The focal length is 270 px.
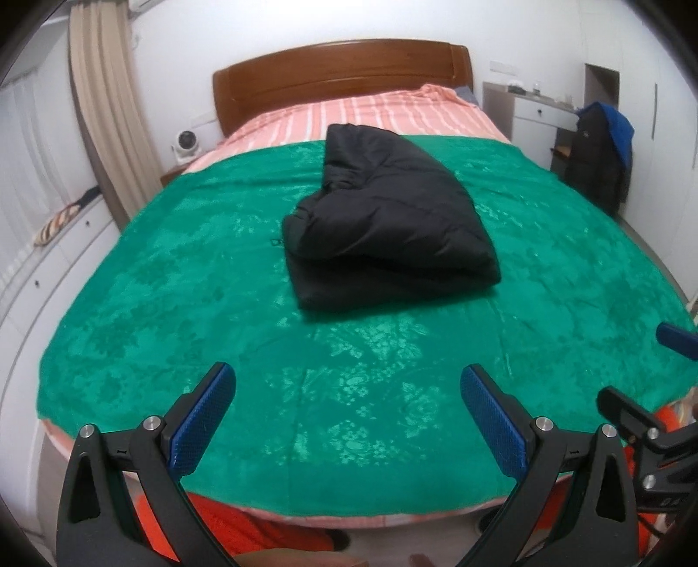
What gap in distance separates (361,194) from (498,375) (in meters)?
0.267

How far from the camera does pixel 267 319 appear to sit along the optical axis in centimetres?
36.7

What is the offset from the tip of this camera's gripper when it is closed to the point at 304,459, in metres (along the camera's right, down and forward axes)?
(-0.044, 0.134, 0.099)

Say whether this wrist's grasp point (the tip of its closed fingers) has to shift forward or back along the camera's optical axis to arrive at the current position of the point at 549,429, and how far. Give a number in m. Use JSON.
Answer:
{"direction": "back", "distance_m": 0.074}

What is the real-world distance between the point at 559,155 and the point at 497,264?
2.072m

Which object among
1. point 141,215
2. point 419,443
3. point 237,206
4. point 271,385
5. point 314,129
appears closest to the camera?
point 419,443

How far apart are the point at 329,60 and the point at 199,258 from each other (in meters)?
1.778

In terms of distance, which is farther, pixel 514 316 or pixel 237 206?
pixel 237 206

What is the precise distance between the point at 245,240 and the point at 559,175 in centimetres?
222.6

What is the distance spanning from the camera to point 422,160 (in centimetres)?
39.0

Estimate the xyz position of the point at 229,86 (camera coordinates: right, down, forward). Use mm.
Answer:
(-878, -1507, 1415)

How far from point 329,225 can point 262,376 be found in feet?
0.632

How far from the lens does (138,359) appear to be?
0.326m

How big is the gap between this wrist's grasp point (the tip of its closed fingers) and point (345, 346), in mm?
196

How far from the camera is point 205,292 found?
16.69 inches

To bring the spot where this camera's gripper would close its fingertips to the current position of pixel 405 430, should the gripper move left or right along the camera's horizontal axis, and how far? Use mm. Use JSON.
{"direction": "right", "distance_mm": 58}

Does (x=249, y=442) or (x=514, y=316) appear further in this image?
(x=514, y=316)

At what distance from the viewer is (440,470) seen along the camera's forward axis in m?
0.207

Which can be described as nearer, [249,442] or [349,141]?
[249,442]

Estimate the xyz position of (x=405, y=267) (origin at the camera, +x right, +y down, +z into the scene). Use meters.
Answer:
(0.076, -0.031, 0.353)

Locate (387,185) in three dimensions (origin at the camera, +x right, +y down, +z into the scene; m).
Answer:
(0.050, -0.135, 0.324)

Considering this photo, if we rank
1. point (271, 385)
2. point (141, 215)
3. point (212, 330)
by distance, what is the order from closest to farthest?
point (271, 385) → point (212, 330) → point (141, 215)

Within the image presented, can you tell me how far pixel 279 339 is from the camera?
1.112 ft

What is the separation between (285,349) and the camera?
0.329 m

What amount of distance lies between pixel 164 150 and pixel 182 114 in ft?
1.275

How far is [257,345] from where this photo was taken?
1.105 ft

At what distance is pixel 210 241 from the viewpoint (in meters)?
0.541
